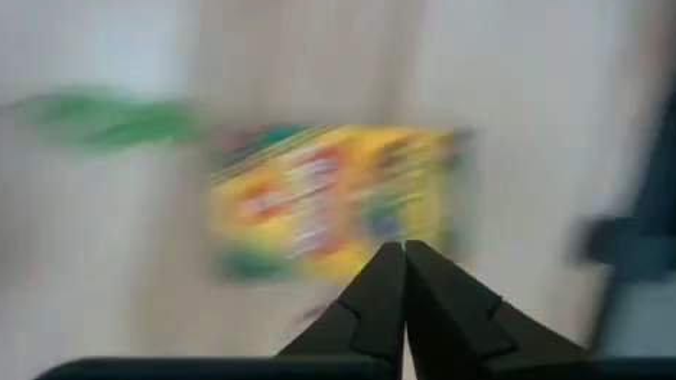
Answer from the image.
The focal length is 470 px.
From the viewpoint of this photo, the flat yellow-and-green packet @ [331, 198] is 23 centimeters away.
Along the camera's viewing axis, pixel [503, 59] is 22 centimeters out.
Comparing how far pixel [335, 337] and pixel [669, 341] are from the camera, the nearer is pixel [335, 337].
